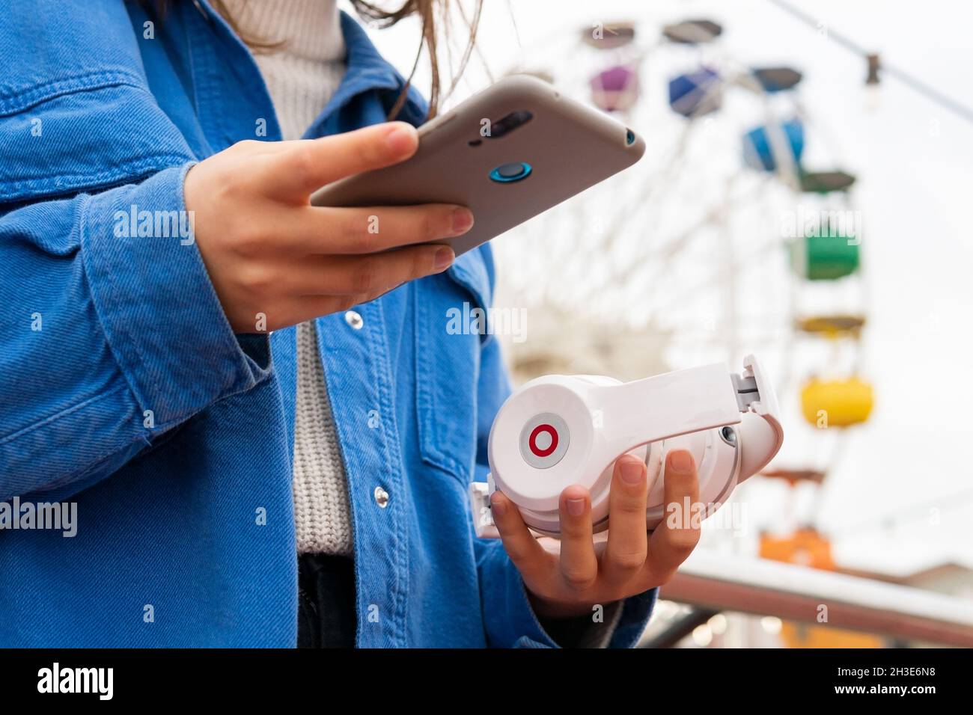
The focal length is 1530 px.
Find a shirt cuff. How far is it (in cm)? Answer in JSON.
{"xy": [164, 301], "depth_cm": 61.6}
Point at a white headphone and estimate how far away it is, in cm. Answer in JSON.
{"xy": [619, 425], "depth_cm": 69.7}
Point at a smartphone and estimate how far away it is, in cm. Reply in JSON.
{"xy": [500, 159], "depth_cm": 64.7}
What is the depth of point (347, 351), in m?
0.788
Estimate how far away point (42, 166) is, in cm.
68.2
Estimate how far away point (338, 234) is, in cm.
60.5
